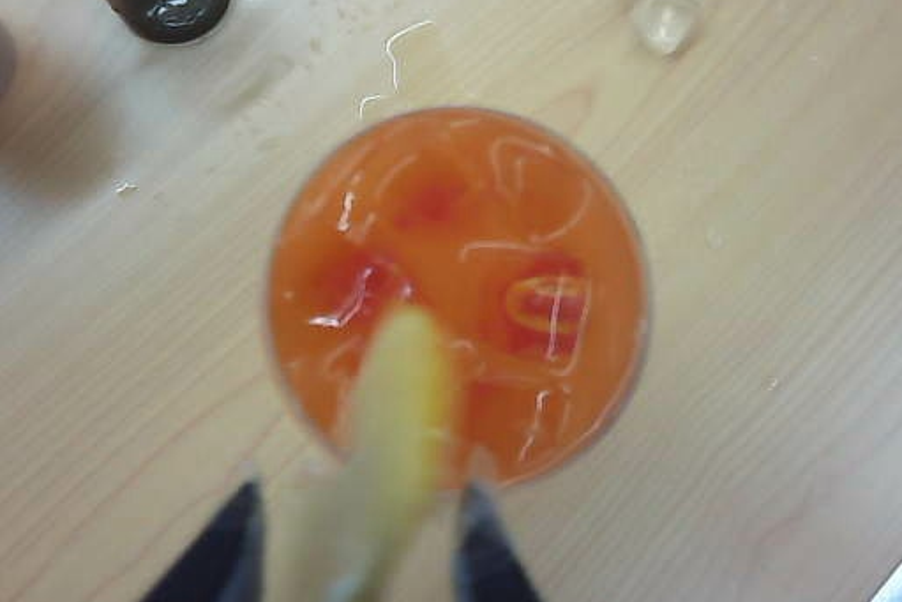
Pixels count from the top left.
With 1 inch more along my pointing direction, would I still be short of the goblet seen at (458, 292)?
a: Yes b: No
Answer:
a
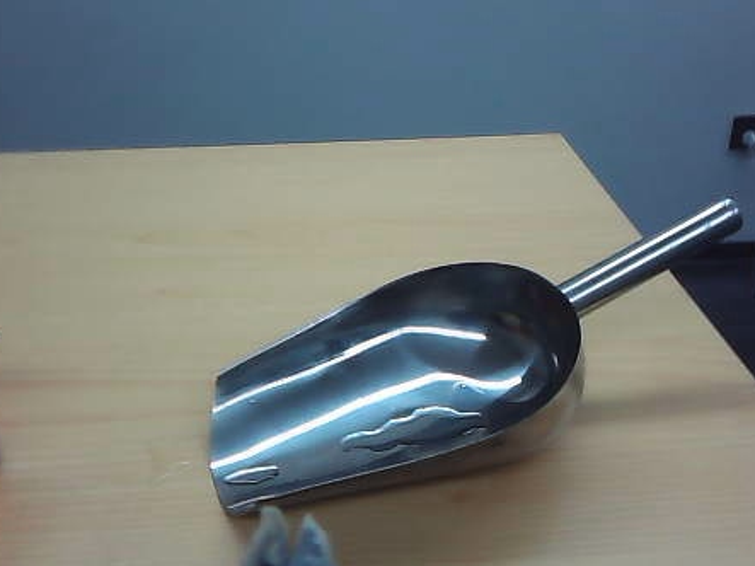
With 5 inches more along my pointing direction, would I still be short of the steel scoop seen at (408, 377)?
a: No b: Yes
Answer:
b
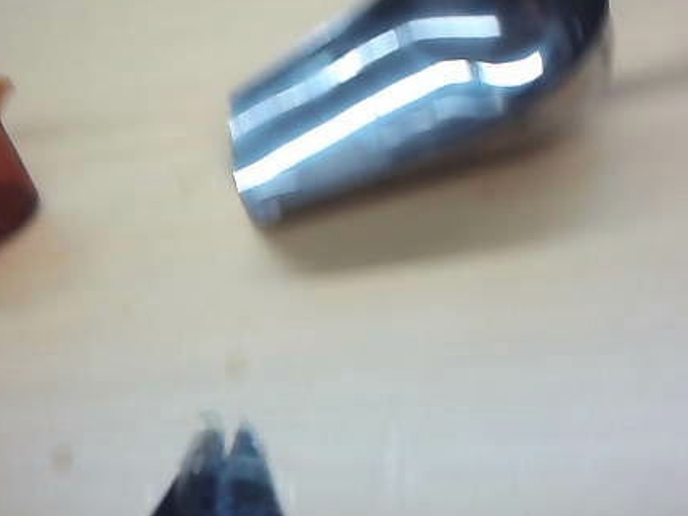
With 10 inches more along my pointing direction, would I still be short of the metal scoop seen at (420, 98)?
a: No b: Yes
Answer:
a
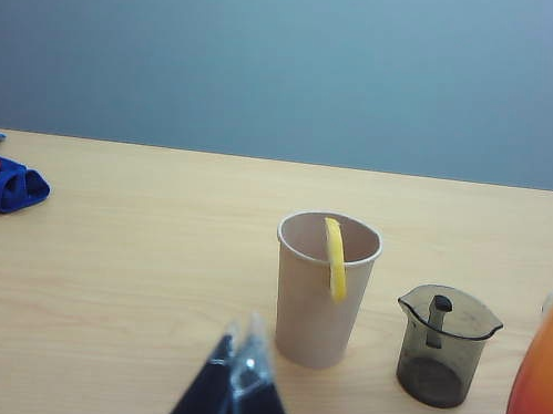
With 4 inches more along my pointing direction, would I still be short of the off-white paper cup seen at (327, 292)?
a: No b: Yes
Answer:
b
